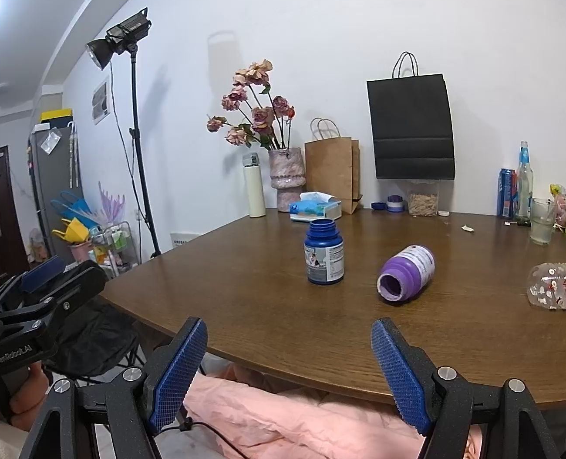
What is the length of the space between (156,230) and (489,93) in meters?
1.908

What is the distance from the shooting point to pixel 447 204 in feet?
2.650

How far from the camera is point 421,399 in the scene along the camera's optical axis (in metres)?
0.060

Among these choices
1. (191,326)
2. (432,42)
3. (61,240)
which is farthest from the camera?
(61,240)

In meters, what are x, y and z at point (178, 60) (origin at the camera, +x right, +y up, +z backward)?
(-0.574, 0.940, -1.182)

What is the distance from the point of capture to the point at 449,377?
6.5 centimetres

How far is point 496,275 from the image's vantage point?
0.355 metres

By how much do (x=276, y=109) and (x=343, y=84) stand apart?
0.275 meters

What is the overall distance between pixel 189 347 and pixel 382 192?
0.934 metres

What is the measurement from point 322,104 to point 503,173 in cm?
69.0

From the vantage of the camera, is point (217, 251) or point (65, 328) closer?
point (217, 251)

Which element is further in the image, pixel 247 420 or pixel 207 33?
pixel 207 33

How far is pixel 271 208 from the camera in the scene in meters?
1.112

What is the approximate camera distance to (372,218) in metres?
0.798

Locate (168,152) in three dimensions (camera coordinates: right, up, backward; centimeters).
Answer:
(-65.8, 44.9, -140.0)

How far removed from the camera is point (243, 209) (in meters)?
1.252

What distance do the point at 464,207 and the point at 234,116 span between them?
3.321 feet

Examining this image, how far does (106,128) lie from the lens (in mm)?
1693

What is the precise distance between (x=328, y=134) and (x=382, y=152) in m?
0.257

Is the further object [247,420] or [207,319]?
[207,319]

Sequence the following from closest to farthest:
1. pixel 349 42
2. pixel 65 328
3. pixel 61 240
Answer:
1. pixel 349 42
2. pixel 65 328
3. pixel 61 240

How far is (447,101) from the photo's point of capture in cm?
60.0

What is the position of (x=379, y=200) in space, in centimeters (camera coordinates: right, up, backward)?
(35.1, 11.1, -93.2)
